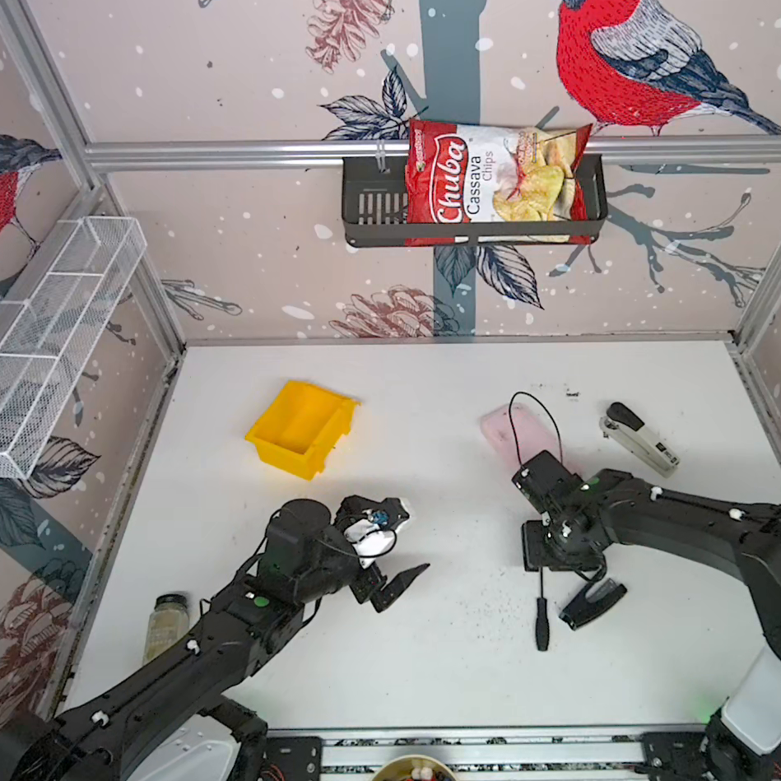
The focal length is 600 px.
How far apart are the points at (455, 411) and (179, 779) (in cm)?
69.5
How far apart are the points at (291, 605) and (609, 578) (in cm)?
48.5
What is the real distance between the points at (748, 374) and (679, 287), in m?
0.23
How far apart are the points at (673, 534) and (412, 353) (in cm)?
76.8
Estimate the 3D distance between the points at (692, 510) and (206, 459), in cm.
80.6
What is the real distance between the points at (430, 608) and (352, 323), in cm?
61.1
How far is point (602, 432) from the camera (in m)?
1.08
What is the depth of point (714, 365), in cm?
121.9
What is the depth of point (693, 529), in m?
0.55
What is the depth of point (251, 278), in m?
1.16
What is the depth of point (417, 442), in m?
1.07
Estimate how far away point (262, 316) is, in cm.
123.3
